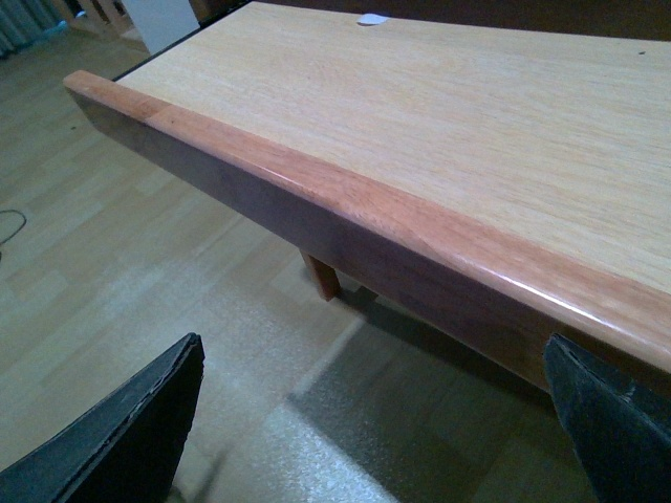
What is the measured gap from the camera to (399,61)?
0.261 m

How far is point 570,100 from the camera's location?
0.197 meters

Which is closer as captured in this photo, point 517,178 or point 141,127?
point 517,178

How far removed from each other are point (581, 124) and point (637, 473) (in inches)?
6.22

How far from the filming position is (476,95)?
217 mm

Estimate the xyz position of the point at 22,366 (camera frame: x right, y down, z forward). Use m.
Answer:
(-0.845, 0.297, 1.116)

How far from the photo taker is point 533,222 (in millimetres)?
155

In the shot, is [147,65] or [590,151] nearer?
[590,151]

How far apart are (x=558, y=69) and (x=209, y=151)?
18.5 cm

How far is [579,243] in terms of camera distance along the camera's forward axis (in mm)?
145

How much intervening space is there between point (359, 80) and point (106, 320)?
3.810ft

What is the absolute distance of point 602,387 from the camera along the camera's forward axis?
81 millimetres

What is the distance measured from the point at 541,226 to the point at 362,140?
99 mm

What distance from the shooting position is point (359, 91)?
24.6 centimetres

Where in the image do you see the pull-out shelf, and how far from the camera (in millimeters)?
(346,200), 159 millimeters

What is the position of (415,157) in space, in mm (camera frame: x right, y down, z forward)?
(37, -46, 195)

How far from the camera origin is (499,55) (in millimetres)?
239

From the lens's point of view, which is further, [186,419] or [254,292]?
[254,292]
